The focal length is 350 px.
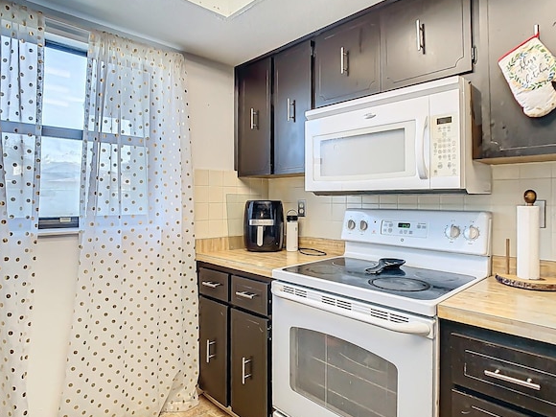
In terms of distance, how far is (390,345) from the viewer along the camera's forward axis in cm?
121

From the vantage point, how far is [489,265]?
60.2 inches

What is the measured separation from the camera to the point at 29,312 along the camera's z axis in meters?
1.56

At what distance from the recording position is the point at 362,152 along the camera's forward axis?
164 centimetres

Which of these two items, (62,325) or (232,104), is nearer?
(62,325)

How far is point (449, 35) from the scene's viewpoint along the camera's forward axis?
1.44 m

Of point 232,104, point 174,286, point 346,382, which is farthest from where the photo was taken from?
point 232,104

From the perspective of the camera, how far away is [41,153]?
1651 mm

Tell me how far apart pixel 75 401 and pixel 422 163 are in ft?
6.40

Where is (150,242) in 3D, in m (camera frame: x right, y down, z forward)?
(-0.71, 0.19, 1.93)

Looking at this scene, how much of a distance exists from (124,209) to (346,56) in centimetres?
140

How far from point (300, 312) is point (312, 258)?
531mm

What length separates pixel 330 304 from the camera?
1.40 meters

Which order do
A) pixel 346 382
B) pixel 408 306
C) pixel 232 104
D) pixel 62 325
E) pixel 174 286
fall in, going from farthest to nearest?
1. pixel 232 104
2. pixel 174 286
3. pixel 62 325
4. pixel 346 382
5. pixel 408 306

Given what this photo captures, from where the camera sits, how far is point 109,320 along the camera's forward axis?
1.79 meters

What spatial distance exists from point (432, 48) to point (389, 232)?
34.6 inches

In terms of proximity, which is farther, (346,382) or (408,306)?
(346,382)

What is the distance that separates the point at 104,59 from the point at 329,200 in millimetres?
1469

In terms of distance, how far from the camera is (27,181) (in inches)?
61.0

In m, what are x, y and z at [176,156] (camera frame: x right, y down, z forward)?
(-0.59, -0.30, 2.04)

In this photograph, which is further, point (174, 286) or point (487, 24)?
point (174, 286)

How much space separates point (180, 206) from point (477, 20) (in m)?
1.68

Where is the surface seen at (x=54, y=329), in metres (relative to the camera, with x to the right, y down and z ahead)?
(-1.08, 0.58, 1.68)
